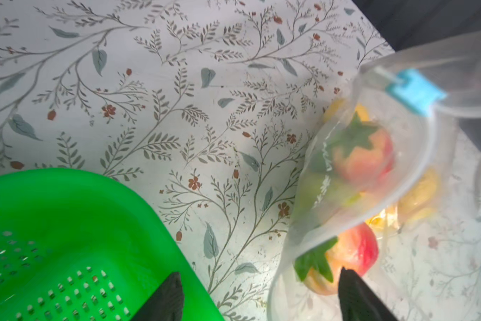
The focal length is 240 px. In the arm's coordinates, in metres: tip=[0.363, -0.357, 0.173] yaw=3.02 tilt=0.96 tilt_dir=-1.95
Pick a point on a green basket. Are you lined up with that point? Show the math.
Green basket: at (50, 251)
Spot straight below the gripper: (204, 277)
Gap right in the image ≈ -0.117 m
Gap up in the image ≈ 0.019 m
Image right, in the arm's axes = (cos(yaw), sin(yaw)) = (cos(3.02), sin(3.02)) = (-0.993, 0.121)
Image up, in the arm's axes = (-sin(yaw), cos(yaw)) = (-0.121, -0.993)
Move = gap right * image right + gap up * image up = -0.117 * (-0.993, 0.121) + 0.019 * (-0.121, -0.993) = (0.114, -0.033) m
Target = tip + move = (0.363, -0.357) + (0.114, -0.033) = (0.477, -0.390) m
Distance to move = sqrt(0.114^2 + (-0.033)^2) = 0.119 m
Lined up (within 0.02 m)? 0.119 >= 0.02, so no
